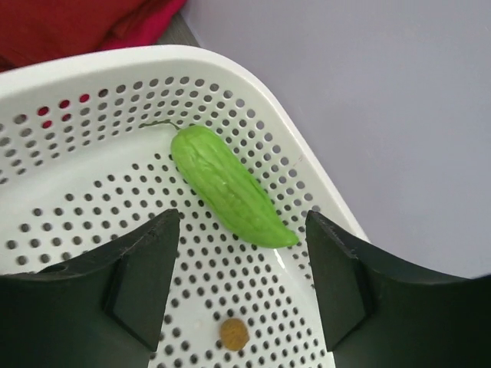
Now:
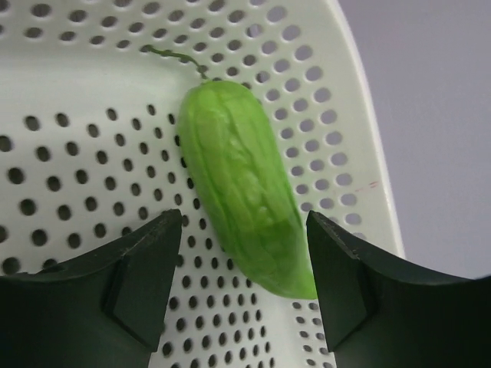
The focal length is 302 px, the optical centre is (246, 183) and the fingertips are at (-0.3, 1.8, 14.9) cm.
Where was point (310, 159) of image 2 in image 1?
[262, 154]
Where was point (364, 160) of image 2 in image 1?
[288, 145]
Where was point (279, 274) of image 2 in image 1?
[256, 231]
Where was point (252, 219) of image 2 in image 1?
[226, 202]
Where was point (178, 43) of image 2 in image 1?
[157, 116]
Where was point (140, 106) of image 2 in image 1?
[150, 156]
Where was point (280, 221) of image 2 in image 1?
[245, 199]
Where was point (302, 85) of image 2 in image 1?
[238, 112]
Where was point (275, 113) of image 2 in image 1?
[232, 132]
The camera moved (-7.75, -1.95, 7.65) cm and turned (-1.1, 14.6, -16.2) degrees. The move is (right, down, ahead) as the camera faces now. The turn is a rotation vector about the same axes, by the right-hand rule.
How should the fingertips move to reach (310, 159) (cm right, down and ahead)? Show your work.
In image 1: (262, 154)
Lens distortion: small
Corrected for the turn = (262, 154) rotated by (1.1, -14.6, 16.2) degrees = (194, 142)
Parallax in x = 194 − 310 = -116 px
Pixels from centre = 194 − 246 = -52 px
Depth = (focal length × move right − pixels from centre × move ahead) ÷ parallax = (302 × (-7.75) − (-52) × 7.65) ÷ (-116) = (-2340.5 − (-397.8)) ÷ (-116) = -1942.7 ÷ (-116) = 16.7 cm
Right of the camera = (x − centre x) × depth ÷ focal length = (310 − 246) × 16.7 ÷ 302 = 3.5 cm
Down from the camera = (y − centre y) × depth ÷ focal length = (159 − 183) × 16.7 ÷ 302 = -1.3 cm
From the fingertips = (right, down, depth) − fingertips = (3.5, -1.3, 16.7) − (-0.3, 1.8, 14.9) = (3.8, -3.1, 1.8) cm
Is that point where the fingertips would close? no
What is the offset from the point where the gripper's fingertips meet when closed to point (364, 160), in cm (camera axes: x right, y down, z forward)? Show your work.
In image 1: (288, 145)
Lens distortion: small
Corrected for the turn = (288, 145) rotated by (1.1, -14.6, 16.2) degrees = (221, 142)
Parallax in x = 221 − 364 = -143 px
Pixels from centre = 221 − 246 = -25 px
Depth = (focal length × move right − pixels from centre × move ahead) ÷ parallax = (302 × (-7.75) − (-25) × 7.65) ÷ (-143) = (-2340.5 − (-191.25)) ÷ (-143) = -2149.25 ÷ (-143) = 15.0 cm
Right of the camera = (x − centre x) × depth ÷ focal length = (364 − 246) × 15.0 ÷ 302 = 5.9 cm
Down from the camera = (y − centre y) × depth ÷ focal length = (160 − 183) × 15.0 ÷ 302 = -1.1 cm
From the fingertips = (right, down, depth) − fingertips = (5.9, -1.1, 15.0) − (-0.3, 1.8, 14.9) = (6.2, -2.9, 0.1) cm
Is that point where the fingertips would close? no
